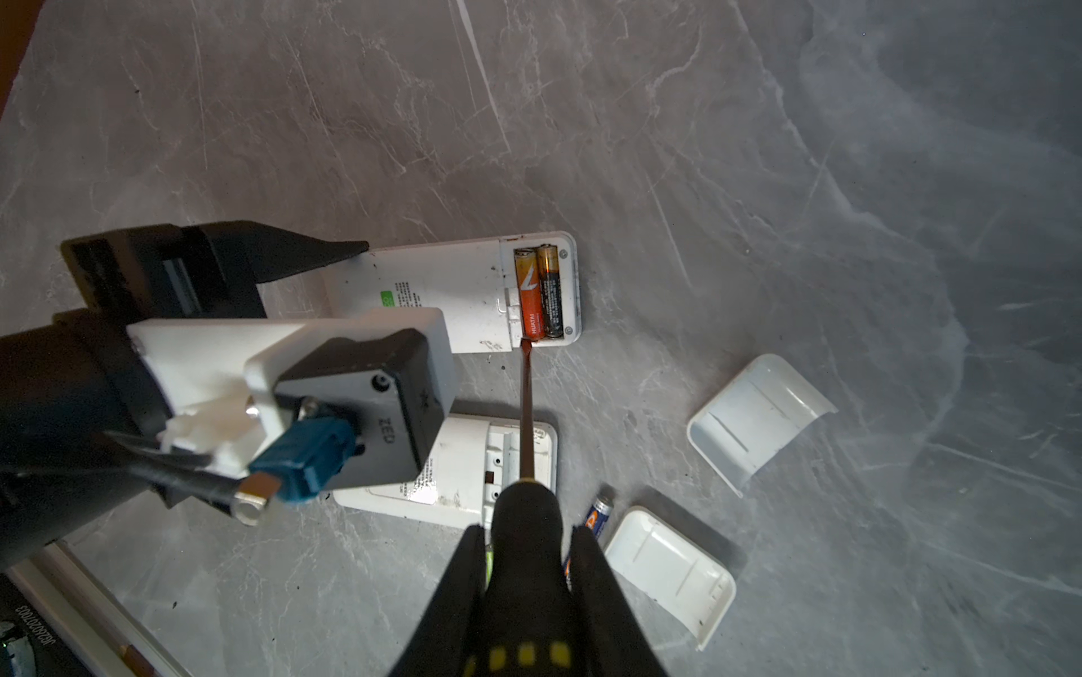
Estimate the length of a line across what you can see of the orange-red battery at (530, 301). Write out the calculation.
Real span ~ 4.3 cm
Opposite edges: (525, 249), (535, 340)
Span in pixels = sqrt((535 - 525)**2 + (340 - 249)**2) = 92 px
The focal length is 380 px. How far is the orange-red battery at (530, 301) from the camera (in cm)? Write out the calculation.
Depth = focal length * real span / span in pixels = 380 * 4.3 / 92 = 17.8 cm
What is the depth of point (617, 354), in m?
0.200
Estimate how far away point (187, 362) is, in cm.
11.2
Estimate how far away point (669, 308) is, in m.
0.195
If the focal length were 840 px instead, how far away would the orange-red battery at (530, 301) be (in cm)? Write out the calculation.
Depth = focal length * real span / span in pixels = 840 * 4.3 / 92 = 39.3 cm
